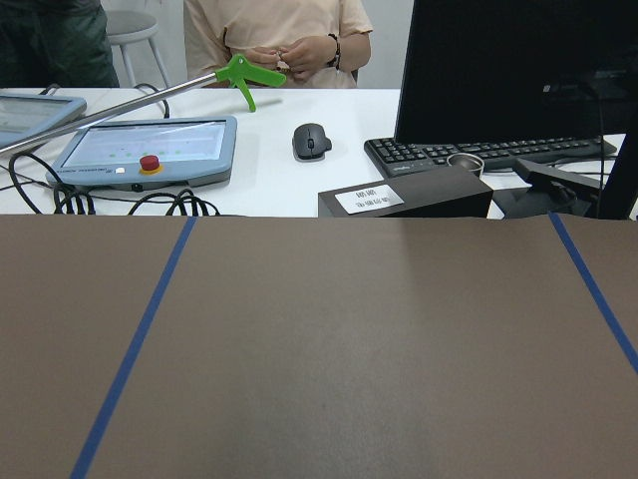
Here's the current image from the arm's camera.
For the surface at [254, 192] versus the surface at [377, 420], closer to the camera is the surface at [377, 420].
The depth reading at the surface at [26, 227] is 0.48m.
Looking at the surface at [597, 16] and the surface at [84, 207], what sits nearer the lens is the surface at [597, 16].
